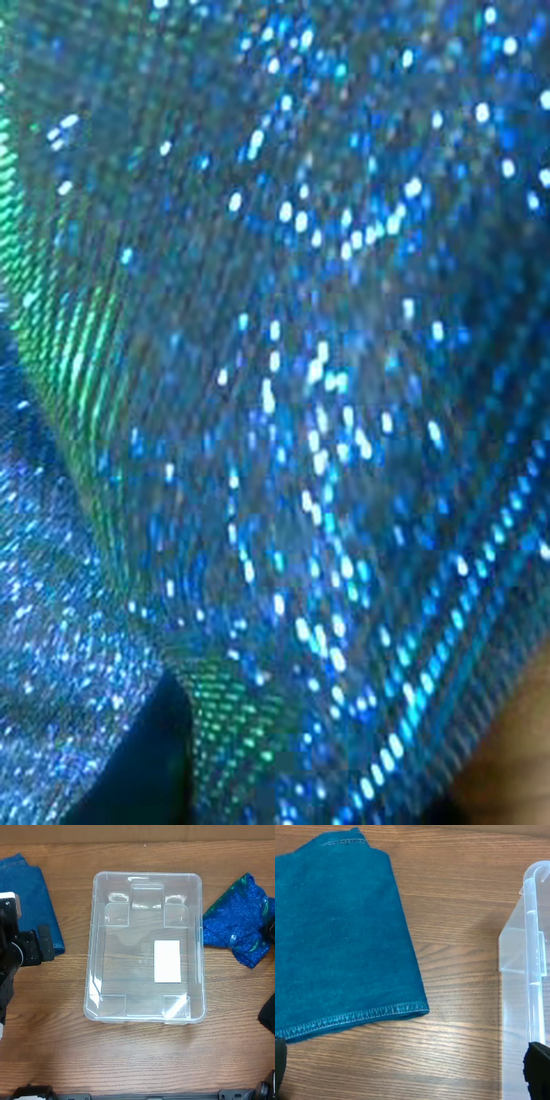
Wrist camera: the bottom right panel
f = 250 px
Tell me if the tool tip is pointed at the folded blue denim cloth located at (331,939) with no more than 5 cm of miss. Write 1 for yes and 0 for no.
0
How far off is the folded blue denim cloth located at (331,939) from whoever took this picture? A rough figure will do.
~33 cm
